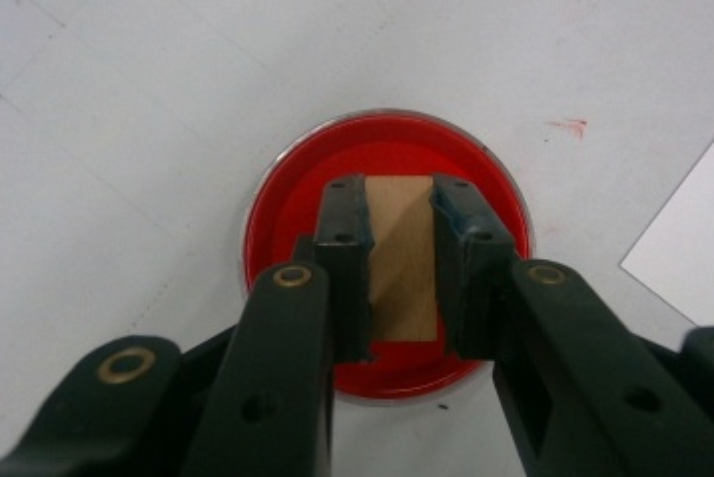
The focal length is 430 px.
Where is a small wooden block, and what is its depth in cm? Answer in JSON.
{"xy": [401, 256], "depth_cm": 9.1}
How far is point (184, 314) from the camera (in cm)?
12.9
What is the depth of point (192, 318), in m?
0.129
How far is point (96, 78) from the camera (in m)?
0.137
